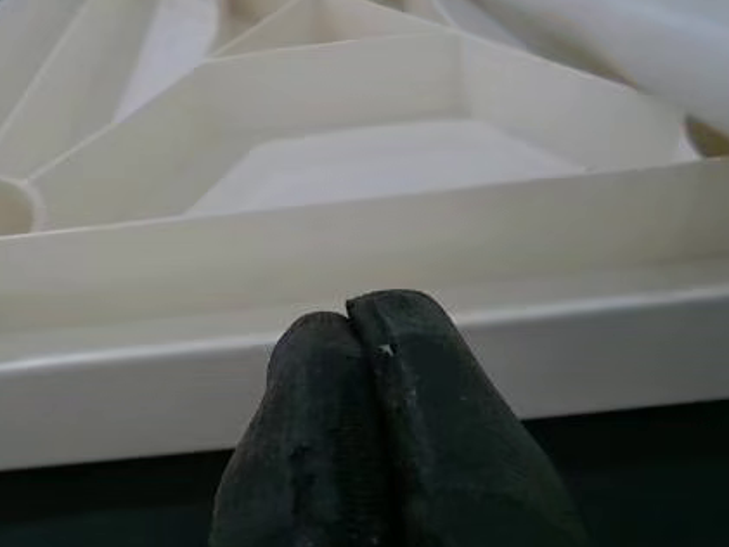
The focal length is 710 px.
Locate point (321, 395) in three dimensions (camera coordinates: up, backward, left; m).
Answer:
(-0.012, -0.071, 0.004)

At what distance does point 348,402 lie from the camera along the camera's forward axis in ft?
0.23

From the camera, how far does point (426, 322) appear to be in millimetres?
81

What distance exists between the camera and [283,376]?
7.6 cm

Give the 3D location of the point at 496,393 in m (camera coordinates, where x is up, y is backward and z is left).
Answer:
(-0.012, -0.073, -0.013)

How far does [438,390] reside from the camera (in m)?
0.07

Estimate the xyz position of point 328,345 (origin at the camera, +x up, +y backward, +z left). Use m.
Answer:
(-0.008, -0.077, 0.004)

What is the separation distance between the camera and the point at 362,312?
0.280 feet

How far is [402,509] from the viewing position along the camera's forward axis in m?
0.06

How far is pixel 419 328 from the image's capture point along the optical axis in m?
0.08

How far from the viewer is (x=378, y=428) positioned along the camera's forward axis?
0.07 meters

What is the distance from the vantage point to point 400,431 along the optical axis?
67 millimetres
